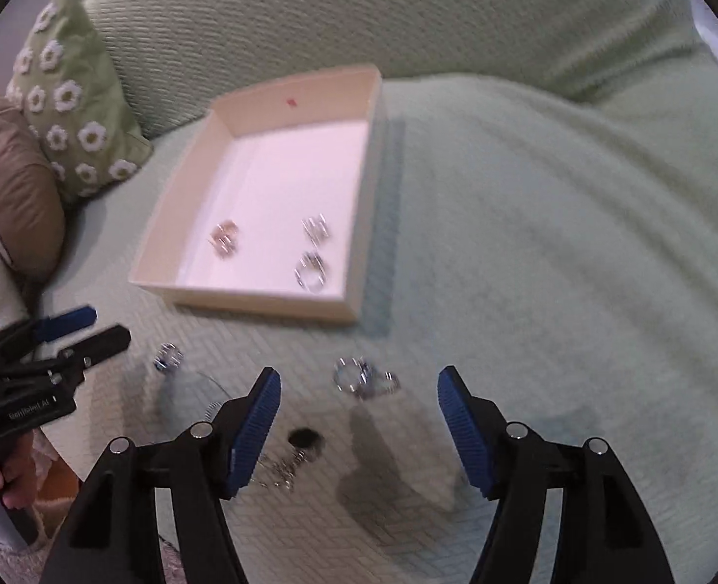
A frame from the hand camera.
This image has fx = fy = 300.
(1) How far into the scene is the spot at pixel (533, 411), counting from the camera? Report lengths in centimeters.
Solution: I'd say 15.3 centimeters.
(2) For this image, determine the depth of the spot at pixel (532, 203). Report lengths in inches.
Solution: The camera is 7.4 inches from the spot at pixel (532, 203).
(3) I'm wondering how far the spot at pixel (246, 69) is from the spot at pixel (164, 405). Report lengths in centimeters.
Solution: Somewhere around 35.4 centimeters.
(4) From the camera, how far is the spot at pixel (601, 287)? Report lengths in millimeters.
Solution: I'd say 160 millimeters.
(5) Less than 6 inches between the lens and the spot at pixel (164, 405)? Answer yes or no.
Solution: No
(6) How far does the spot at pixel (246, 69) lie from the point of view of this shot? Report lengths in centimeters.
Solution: It's roughly 25.5 centimeters from the lens.
